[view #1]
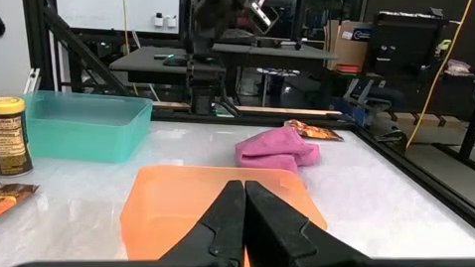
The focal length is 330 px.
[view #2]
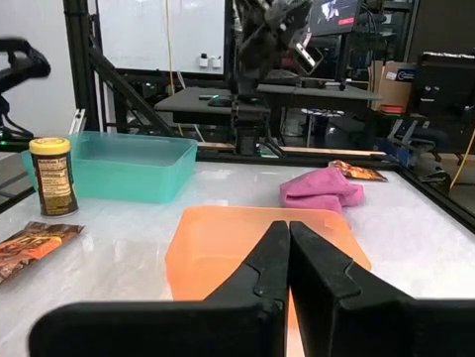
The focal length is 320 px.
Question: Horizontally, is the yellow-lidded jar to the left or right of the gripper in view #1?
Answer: Left.

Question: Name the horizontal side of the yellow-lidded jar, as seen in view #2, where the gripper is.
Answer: Right.

